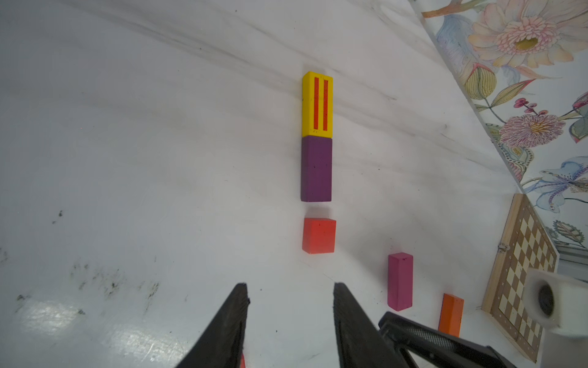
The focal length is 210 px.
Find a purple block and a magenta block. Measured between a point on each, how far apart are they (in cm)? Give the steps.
Purple block: at (317, 146), depth ≈ 19.9 cm
Magenta block: at (399, 259), depth ≈ 24.9 cm
Gap across the image ≈ 16.0 cm
Depth gap = 24.9 - 19.9 = 5.0 cm
Total distance = √(gap across the image² + depth gap²) = √(16.0² + 5.0²) = 16.8 cm
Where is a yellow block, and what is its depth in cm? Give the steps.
Pixel: (317, 83)
Edges: (317, 73), (317, 135)
Apparent size = 135 - 73 = 62 px
Physical size ≈ 5.7 cm
Depth = focal length · physical size / apparent size = 210 · 5.7 / 62 = 19.3 cm
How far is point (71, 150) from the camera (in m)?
0.133
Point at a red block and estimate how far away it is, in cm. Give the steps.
Pixel: (319, 228)
Edges: (303, 235), (334, 237)
Apparent size = √((334 - 303)² + (237 - 235)²) = 31 px
Physical size ≈ 3.2 cm
Depth = focal length · physical size / apparent size = 210 · 3.2 / 31 = 21.7 cm
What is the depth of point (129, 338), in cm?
14.6
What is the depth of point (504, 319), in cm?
37.1
